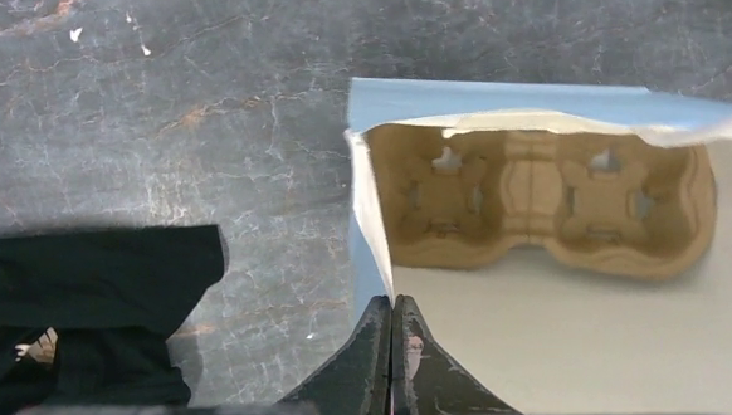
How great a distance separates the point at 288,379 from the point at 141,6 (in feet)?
1.03

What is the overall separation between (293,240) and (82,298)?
6.20 inches

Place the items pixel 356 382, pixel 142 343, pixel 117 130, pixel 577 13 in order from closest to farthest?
pixel 356 382
pixel 142 343
pixel 117 130
pixel 577 13

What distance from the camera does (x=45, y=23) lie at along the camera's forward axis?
0.41 metres

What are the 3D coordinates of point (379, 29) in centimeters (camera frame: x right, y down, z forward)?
(1.2, -14.4, 45.0)

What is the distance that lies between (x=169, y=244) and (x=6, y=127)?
0.455 ft

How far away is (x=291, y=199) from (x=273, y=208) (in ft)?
0.05

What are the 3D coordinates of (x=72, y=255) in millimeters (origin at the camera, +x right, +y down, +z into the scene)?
(-206, 35, 393)

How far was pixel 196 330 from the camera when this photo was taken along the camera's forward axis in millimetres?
446

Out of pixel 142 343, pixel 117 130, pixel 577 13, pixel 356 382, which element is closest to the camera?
pixel 356 382

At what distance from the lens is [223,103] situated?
0.43m

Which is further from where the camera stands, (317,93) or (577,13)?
(577,13)

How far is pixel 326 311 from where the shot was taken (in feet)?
1.52

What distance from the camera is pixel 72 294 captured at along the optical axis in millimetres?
383

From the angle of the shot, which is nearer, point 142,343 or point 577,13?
point 142,343

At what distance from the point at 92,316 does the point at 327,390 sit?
1.175ft

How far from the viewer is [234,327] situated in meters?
0.45

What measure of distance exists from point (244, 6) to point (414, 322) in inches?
14.73

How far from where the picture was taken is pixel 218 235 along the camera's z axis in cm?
43.6

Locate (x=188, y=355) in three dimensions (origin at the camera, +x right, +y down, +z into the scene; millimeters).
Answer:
(-145, 121, 446)

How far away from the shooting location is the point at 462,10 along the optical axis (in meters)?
0.46

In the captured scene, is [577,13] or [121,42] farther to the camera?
[577,13]

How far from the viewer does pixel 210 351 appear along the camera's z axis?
0.45m
